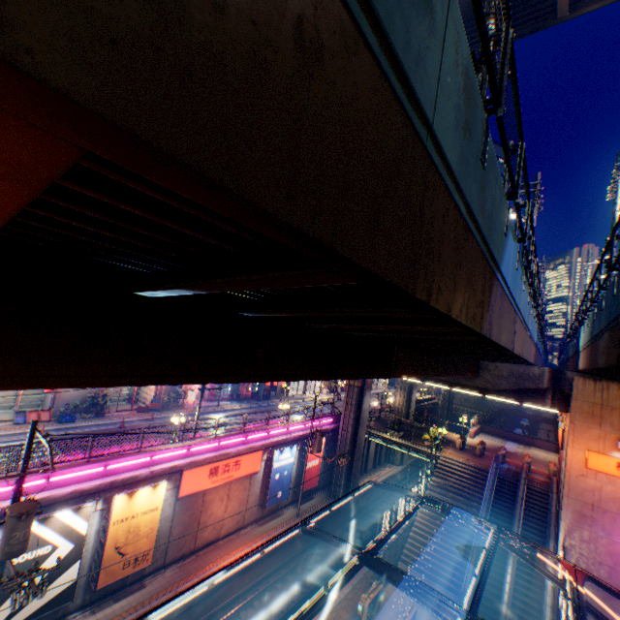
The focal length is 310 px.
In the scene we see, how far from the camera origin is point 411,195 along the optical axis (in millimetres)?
2262

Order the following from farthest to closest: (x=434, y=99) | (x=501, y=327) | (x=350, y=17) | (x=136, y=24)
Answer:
(x=501, y=327) → (x=434, y=99) → (x=350, y=17) → (x=136, y=24)

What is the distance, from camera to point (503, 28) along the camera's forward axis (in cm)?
369

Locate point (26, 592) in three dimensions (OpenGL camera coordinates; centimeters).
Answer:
(-834, -831, -912)

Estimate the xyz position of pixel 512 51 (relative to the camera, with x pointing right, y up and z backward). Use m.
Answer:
(2.75, 3.49, -4.20)

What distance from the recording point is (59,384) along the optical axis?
3.52 m

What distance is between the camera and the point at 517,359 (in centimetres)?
1730

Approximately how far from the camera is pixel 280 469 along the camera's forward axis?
81.1 feet

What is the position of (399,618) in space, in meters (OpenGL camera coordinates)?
(4.60, -15.83, -15.91)

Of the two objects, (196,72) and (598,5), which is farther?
(598,5)

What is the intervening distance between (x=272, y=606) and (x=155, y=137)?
25.2 metres

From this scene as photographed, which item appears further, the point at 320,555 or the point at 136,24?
the point at 320,555

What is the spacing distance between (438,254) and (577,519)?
25855 mm

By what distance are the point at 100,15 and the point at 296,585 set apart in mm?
26927

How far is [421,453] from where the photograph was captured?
30.5 m

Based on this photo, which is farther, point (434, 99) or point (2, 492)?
point (2, 492)

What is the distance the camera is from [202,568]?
18.8m

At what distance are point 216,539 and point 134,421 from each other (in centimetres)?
1086

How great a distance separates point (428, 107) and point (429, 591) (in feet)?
45.7

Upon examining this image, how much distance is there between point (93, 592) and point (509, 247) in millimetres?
23137

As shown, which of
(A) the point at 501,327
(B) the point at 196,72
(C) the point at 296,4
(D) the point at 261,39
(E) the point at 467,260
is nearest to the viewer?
(B) the point at 196,72

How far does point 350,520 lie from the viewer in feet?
92.4

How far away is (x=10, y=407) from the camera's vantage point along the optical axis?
22.9m
